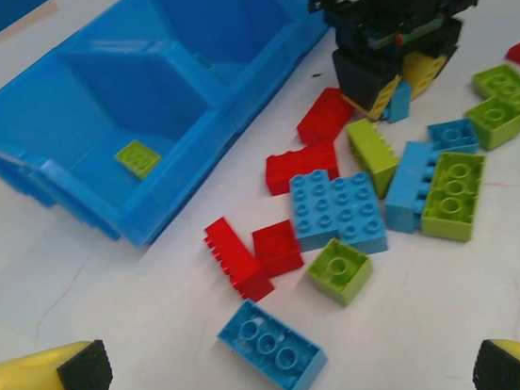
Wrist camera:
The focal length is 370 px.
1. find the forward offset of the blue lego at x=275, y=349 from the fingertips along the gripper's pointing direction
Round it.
~10 cm
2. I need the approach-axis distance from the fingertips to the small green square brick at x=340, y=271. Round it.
~15 cm
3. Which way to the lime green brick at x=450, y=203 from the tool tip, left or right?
Right
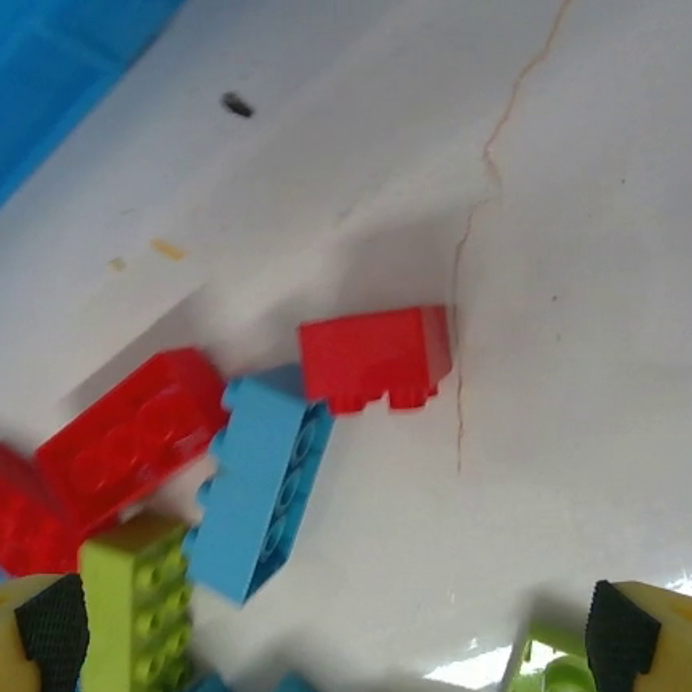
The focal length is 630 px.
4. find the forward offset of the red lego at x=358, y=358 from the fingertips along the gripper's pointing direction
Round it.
~7 cm
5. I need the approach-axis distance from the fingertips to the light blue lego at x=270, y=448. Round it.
~7 cm
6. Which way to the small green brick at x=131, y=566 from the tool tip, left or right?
Left
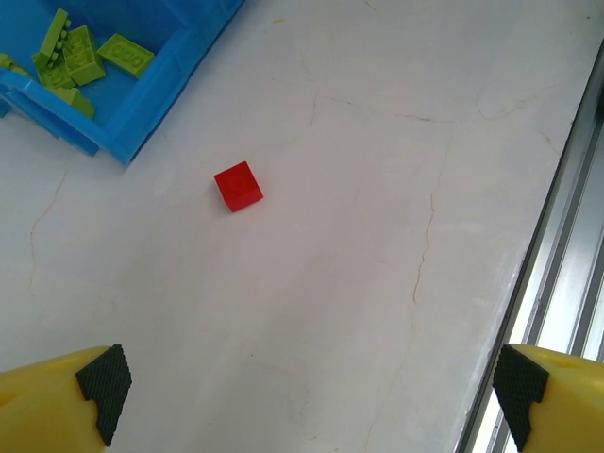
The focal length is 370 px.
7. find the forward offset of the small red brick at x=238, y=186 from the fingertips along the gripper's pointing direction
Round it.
~23 cm
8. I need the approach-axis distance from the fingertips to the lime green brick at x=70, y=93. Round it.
~32 cm
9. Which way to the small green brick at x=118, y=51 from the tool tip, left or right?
Left
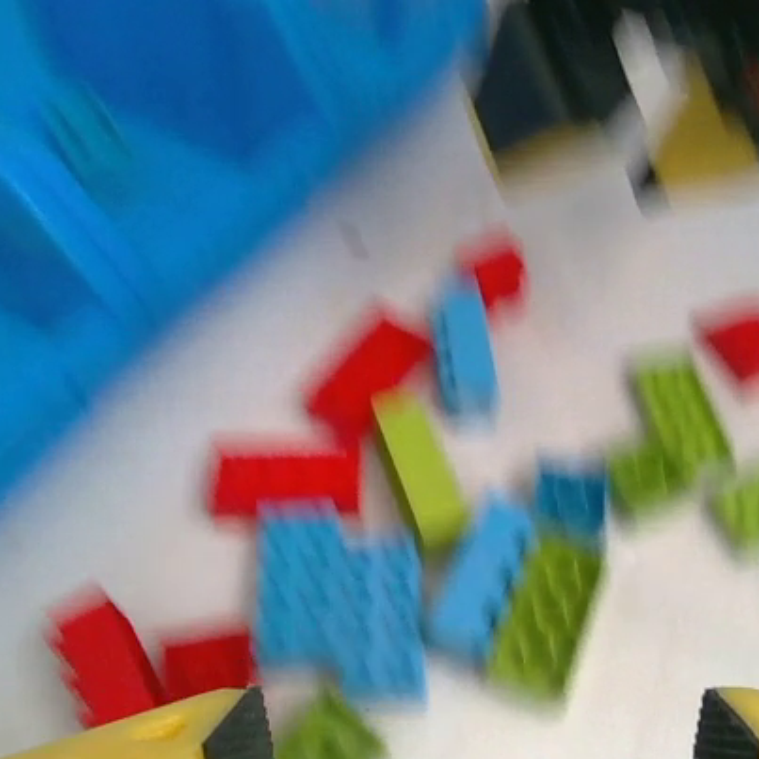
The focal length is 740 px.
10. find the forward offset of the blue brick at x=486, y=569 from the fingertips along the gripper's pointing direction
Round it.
~17 cm
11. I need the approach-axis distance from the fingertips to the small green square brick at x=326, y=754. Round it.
~12 cm
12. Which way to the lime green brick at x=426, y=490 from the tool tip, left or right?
Left
